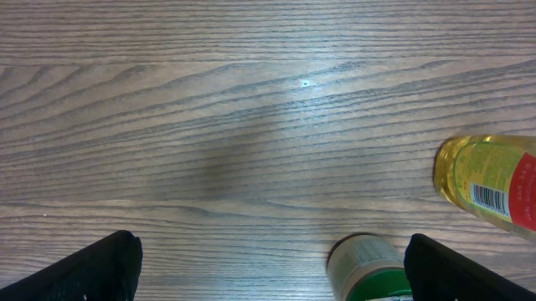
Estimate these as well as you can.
Operator: What distance is the yellow bottle at column 484, row 170 from the robot's fingertips (cm)? Leave out the unit.
Robot: 17.5
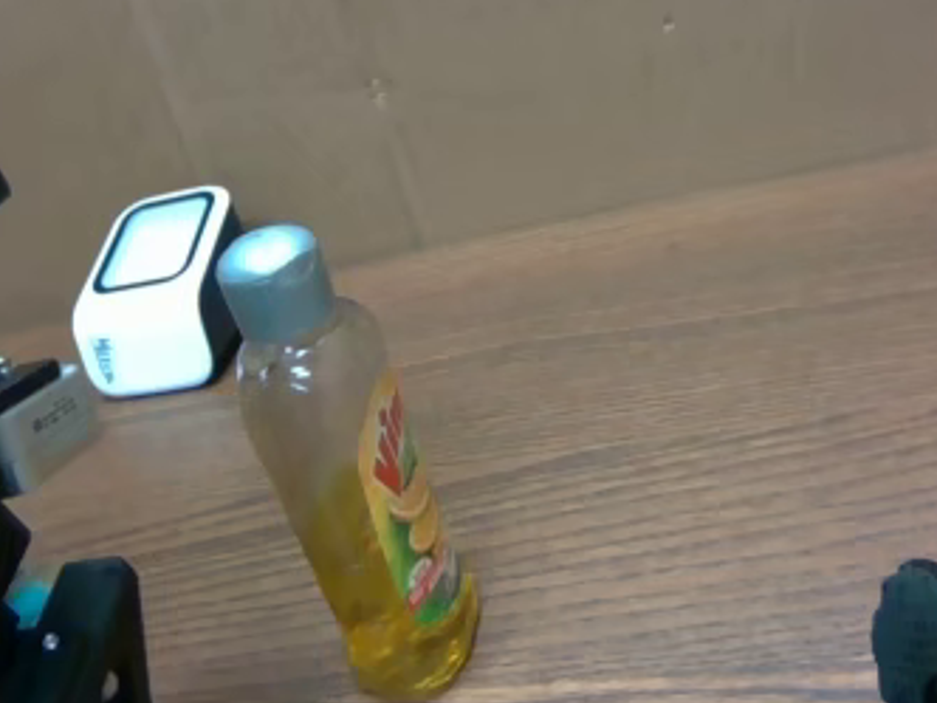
Operator: What distance is the bottle at column 325, row 424 from the robot's fingertips (cm)? Leave out the unit.
Robot: 18.3
